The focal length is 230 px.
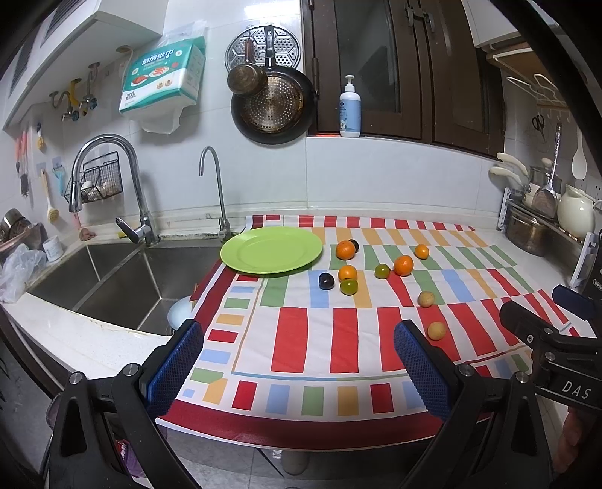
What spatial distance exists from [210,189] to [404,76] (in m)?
0.71

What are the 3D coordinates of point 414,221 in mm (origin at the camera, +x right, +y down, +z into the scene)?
(355, -105, 641)

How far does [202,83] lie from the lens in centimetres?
48.9

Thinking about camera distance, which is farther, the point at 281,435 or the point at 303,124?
the point at 303,124

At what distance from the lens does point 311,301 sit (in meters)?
0.36

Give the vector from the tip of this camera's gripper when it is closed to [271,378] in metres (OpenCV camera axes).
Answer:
(-0.031, 0.107, 0.109)

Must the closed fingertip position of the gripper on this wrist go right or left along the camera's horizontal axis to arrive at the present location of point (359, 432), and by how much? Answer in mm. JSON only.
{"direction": "right", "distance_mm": 60}

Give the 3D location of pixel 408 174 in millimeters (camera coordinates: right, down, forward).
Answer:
(323, -239, 599)

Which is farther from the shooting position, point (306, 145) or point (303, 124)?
point (306, 145)

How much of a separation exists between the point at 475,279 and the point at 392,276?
19.6cm

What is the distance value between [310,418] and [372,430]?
2.56 inches

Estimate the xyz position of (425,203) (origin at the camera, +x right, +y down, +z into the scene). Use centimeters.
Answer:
(39.8, -16.3, 63.5)

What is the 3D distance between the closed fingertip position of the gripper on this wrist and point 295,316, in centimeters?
21.0

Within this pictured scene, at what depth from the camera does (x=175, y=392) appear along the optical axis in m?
0.07

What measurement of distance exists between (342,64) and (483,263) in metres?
0.68

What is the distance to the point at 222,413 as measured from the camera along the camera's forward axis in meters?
0.20

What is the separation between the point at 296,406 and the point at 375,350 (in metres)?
0.12

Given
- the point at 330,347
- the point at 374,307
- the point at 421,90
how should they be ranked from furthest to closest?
the point at 421,90 → the point at 374,307 → the point at 330,347

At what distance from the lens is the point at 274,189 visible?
2.123ft

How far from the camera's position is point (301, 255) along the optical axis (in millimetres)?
480

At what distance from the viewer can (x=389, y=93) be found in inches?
21.57

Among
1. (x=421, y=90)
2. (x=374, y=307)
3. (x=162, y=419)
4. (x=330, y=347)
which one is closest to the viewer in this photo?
(x=162, y=419)

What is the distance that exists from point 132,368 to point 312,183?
630 mm

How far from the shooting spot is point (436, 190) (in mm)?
611

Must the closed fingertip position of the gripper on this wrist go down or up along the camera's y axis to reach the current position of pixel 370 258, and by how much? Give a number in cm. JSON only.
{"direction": "up", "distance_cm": 2.8}

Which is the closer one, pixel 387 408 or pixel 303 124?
pixel 387 408

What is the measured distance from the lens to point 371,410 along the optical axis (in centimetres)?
19.4
